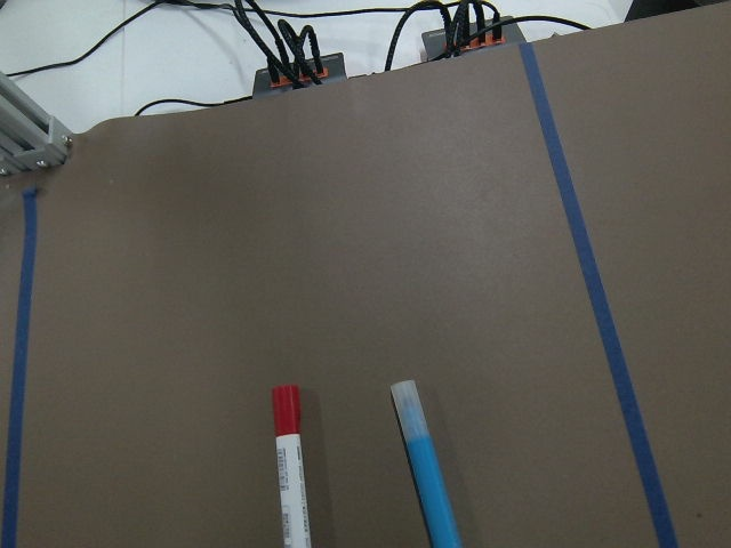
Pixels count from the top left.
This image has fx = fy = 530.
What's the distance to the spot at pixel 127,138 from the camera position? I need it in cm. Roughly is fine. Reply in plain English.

Relative to the camera, the spot at pixel 127,138 sits at a depth of 43 cm.

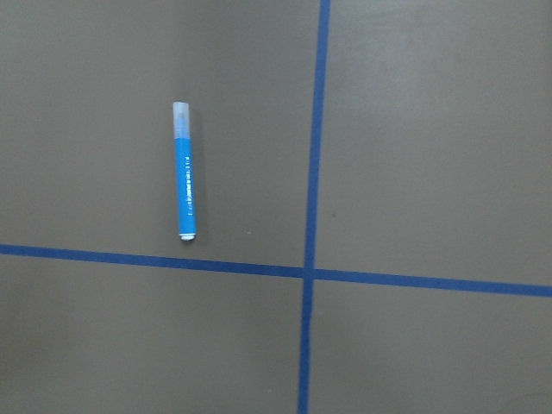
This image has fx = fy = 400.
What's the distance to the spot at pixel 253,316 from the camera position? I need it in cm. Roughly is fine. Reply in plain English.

Relative to the camera, the spot at pixel 253,316 sits at a depth of 38 cm.

